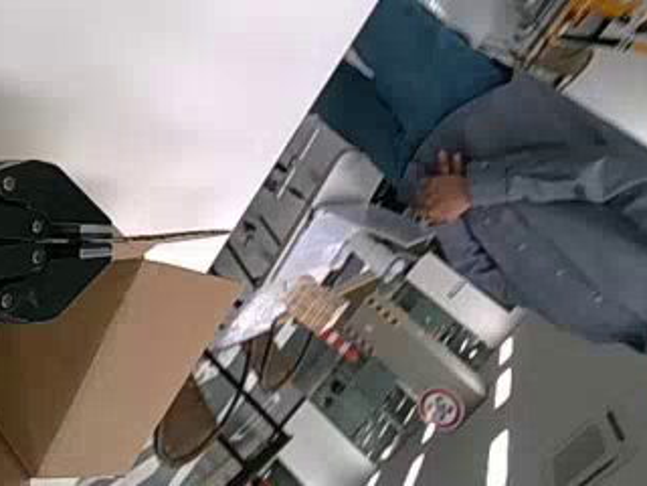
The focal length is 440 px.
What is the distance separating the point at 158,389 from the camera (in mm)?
333

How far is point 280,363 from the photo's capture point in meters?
2.301

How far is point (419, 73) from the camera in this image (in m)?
0.908

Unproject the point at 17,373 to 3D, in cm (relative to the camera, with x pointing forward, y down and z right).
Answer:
(29.1, 9.3, -21.7)

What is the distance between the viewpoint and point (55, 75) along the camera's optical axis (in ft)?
0.839

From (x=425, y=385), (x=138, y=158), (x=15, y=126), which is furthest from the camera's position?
(x=425, y=385)

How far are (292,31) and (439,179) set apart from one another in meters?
0.555

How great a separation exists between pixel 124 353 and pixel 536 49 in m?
4.447

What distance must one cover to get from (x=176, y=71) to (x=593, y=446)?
174.55 inches

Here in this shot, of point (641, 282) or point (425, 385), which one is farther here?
point (425, 385)

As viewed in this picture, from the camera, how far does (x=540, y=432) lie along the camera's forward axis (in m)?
4.656

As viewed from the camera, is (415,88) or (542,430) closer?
(415,88)

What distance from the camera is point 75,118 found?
0.929 feet

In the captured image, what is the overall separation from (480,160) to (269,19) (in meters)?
0.603

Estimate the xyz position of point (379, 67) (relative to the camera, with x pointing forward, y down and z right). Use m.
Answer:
(0.956, -0.379, 0.118)

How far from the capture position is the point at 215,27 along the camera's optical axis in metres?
0.328

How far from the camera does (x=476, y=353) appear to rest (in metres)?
8.941

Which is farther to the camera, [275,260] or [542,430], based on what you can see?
[542,430]

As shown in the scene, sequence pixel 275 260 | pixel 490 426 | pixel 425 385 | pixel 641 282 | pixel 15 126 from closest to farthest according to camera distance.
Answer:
1. pixel 15 126
2. pixel 641 282
3. pixel 275 260
4. pixel 490 426
5. pixel 425 385

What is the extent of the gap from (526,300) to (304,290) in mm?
586

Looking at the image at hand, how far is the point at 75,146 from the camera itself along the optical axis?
29.7 centimetres

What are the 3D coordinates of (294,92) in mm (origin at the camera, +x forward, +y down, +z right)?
(464, -161, -32)

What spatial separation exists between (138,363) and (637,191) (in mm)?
819
